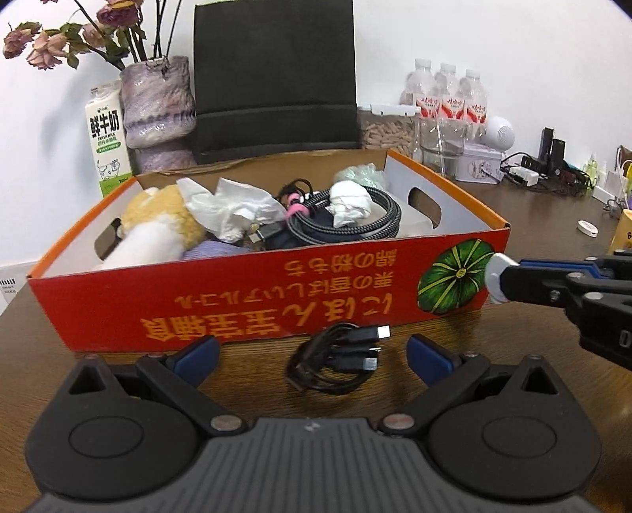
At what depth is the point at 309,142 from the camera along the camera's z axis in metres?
0.443

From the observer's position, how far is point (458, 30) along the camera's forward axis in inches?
16.59

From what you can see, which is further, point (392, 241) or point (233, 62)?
point (233, 62)

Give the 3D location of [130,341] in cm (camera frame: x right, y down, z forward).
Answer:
(-12.2, 5.2, 16.4)

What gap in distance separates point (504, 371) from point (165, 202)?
24.4 centimetres

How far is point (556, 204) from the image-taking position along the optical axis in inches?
16.21

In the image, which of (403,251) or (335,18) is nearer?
(403,251)

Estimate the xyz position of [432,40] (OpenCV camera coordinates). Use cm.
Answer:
(24.4, -46.1, 43.8)

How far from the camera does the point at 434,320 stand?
19.4 cm

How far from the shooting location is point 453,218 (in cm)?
22.4

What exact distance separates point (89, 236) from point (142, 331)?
0.398ft

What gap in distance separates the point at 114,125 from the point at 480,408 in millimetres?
594

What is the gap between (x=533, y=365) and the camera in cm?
7.3

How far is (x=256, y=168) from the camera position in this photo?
33.8 centimetres

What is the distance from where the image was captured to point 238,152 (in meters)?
0.439

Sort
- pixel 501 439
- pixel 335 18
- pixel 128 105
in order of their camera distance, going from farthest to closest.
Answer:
pixel 128 105, pixel 335 18, pixel 501 439

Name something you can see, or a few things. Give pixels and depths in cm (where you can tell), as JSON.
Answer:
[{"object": "plush toy", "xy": [158, 229], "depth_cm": 20.5}, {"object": "coiled black USB cable", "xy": [340, 359]}, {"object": "red cardboard box", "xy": [245, 300], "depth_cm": 15.6}, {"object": "coiled grey cable", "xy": [356, 225]}, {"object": "milk carton", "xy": [107, 138], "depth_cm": 40.1}]

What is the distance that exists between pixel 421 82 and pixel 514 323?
0.474 meters
